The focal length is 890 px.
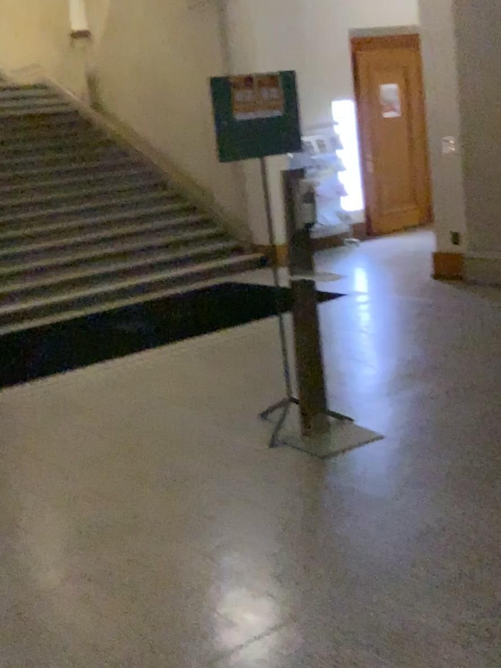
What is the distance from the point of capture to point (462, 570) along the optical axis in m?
3.03

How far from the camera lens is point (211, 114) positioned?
14.4 feet

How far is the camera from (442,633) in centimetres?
269

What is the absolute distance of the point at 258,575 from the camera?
3.15 metres

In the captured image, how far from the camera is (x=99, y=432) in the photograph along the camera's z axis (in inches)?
191

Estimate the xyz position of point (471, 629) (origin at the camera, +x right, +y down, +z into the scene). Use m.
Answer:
(0.65, 0.87, 2.69)

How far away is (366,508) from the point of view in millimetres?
3599

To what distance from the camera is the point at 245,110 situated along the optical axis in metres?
4.40

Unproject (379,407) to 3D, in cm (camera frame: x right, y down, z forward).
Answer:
(68, 38, 473)

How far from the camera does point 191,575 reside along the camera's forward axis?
3.19m

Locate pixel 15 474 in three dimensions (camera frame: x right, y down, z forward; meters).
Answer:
(-1.15, 0.69, 4.35)

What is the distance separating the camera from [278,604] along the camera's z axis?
2945mm
